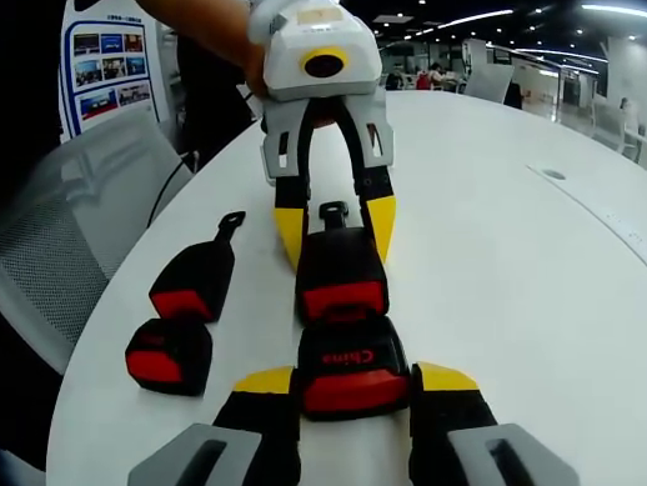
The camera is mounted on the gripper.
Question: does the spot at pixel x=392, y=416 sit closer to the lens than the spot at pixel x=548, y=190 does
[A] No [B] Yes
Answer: B

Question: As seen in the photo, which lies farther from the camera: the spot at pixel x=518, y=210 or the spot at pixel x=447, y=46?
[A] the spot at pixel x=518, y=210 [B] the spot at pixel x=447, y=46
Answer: B

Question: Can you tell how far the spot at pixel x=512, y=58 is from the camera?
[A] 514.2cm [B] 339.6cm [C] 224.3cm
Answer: B

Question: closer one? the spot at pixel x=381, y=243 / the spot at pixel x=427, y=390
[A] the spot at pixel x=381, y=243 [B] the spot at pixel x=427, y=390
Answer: B

